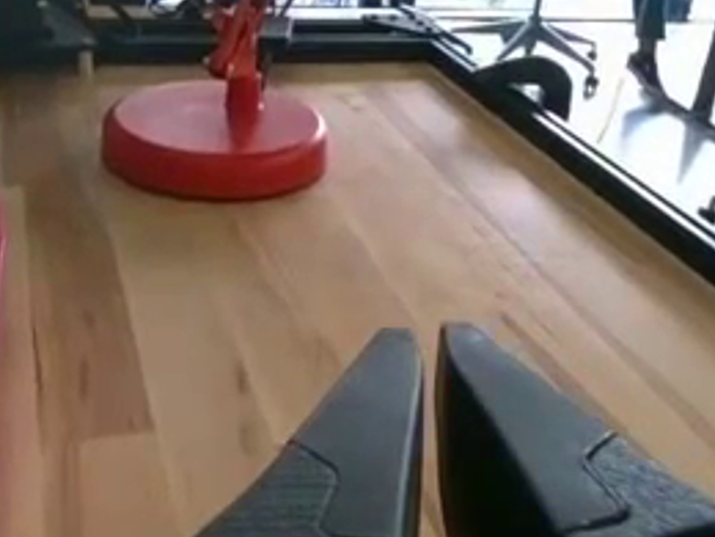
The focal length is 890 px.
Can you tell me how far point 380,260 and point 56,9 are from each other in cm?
39.5

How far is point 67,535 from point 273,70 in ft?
1.66

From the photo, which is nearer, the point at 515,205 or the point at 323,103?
the point at 515,205

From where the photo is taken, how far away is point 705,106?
3350mm

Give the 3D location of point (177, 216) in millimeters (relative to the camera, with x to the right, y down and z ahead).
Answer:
(-101, -30, 498)

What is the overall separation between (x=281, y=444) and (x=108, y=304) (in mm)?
122

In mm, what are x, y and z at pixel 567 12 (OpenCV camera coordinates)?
(878, -1070, 3688)

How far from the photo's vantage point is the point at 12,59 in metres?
0.67

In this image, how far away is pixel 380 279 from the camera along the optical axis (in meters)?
0.47

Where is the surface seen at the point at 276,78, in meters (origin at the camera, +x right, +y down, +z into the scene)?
(-0.066, -0.155, 0.717)

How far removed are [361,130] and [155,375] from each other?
0.32m

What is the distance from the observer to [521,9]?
3598 mm

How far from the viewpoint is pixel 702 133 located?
3.23m

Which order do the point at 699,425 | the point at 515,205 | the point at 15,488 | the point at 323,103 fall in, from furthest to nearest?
the point at 323,103, the point at 515,205, the point at 699,425, the point at 15,488

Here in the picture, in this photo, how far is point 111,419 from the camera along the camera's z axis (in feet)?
1.15

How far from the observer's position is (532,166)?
0.62 metres

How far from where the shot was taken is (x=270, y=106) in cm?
59.8

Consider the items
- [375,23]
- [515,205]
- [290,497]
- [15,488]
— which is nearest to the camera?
[290,497]

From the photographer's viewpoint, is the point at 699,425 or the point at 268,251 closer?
the point at 699,425

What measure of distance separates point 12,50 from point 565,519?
0.69 m

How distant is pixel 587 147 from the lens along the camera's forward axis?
24.66 inches

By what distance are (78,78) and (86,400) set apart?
15.00 inches

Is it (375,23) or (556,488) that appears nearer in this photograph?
(556,488)
